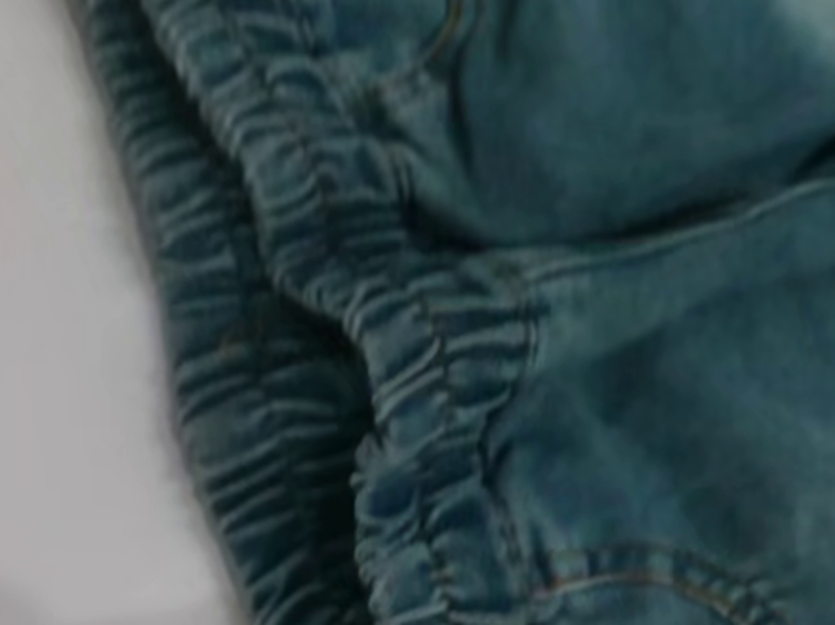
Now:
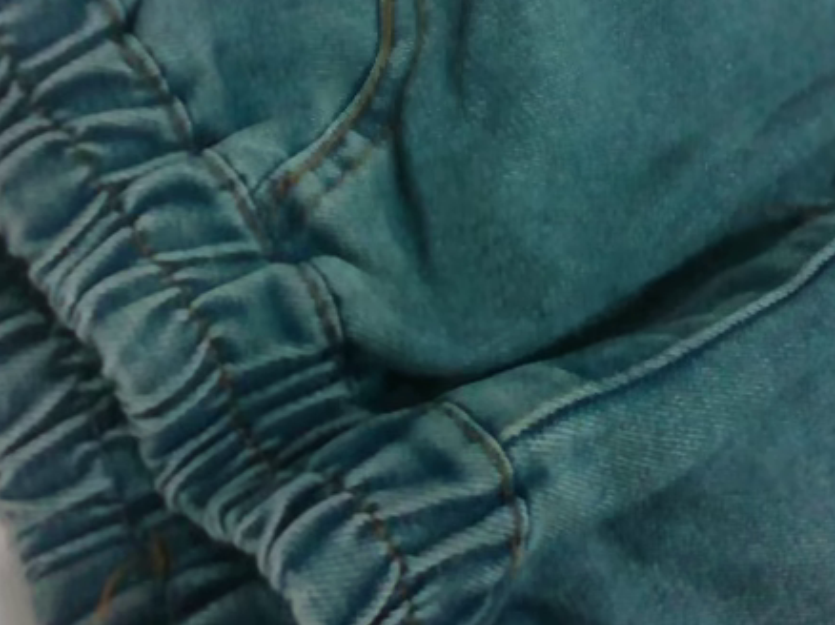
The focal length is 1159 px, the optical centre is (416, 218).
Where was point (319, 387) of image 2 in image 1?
[388, 228]
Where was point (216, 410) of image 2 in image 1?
[314, 226]
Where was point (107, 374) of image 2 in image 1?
[247, 179]
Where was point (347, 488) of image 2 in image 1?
[408, 290]
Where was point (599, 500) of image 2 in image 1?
[589, 341]
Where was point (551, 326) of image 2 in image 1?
[558, 225]
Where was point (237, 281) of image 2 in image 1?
[338, 140]
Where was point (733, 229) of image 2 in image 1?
[701, 193]
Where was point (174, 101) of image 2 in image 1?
[303, 20]
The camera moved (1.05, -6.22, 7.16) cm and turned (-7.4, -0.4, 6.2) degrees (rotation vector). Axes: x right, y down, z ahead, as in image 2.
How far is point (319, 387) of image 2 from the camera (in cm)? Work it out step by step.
In image 1: (388, 228)
Lens distortion: small
Corrected for the turn = (388, 228) rotated by (7.4, 0.4, -6.2) degrees = (389, 80)
Disparity in y = 80 − 387 = -307 px
Pixels from centre = 80 − 218 = -138 px
Depth = (focal length × move down − pixels from centre × move ahead) ÷ disparity = (1159 × (-6.22) − (-138) × 7.16) ÷ (-307) = (-7208.98 − (-988.08)) ÷ (-307) = -6220.9 ÷ (-307) = 20.3 cm
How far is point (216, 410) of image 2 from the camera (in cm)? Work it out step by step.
In image 1: (314, 226)
Lens distortion: small
Corrected for the turn = (314, 226) rotated by (7.4, 0.4, -6.2) degrees = (315, 87)
Disparity in y = 87 − 410 = -323 px
Pixels from centre = 87 − 218 = -131 px
Depth = (focal length × move down − pixels from centre × move ahead) ÷ disparity = (1159 × (-6.22) − (-131) × 7.16) ÷ (-323) = (-7208.98 − (-937.96)) ÷ (-323) = -6271.02 ÷ (-323) = 19.4 cm
